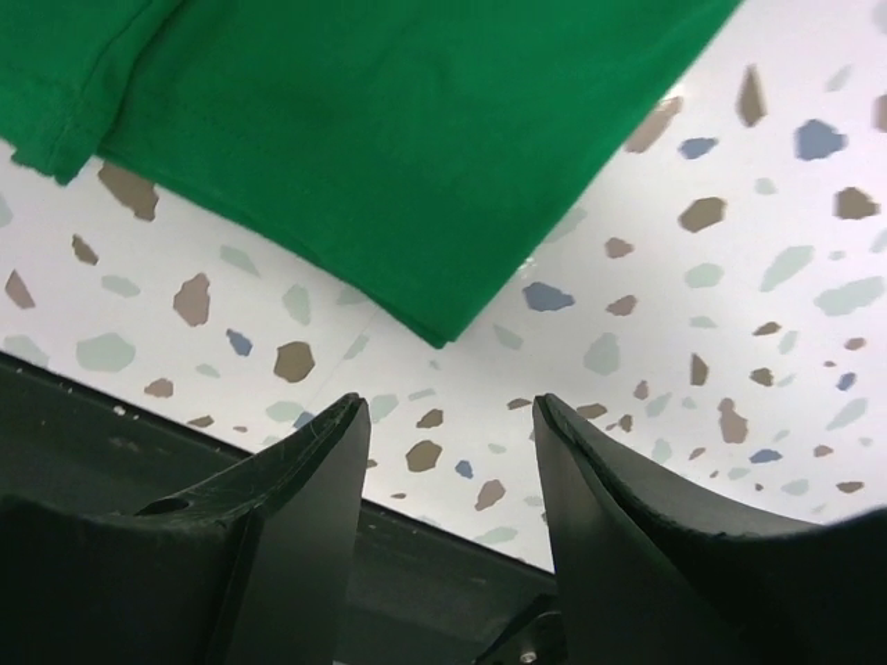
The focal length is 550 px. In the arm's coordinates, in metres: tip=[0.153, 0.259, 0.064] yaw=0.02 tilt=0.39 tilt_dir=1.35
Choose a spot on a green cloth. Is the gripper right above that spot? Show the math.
Green cloth: at (405, 142)
Where the gripper would land: (436, 317)
Gap right in the picture ≈ -0.009 m
Gap up in the picture ≈ 0.061 m
Picture right, in the arm's axes = (cos(yaw), sin(yaw)) = (cos(0.02), sin(0.02)) = (1.000, 0.020)
Picture up, in the arm's axes = (-sin(yaw), cos(yaw)) = (-0.020, 1.000)
Move = gap right × picture right + gap up × picture up = -0.009 × (1.000, 0.020) + 0.061 × (-0.020, 1.000) = (-0.010, 0.061) m
Target = tip + move = (0.153, 0.259) + (-0.010, 0.061) = (0.143, 0.320) m
Distance to move = √((-0.010)² + 0.061²) = 0.062 m
Lined up (within 0.02 m)? 0.062 ≥ 0.02, so no
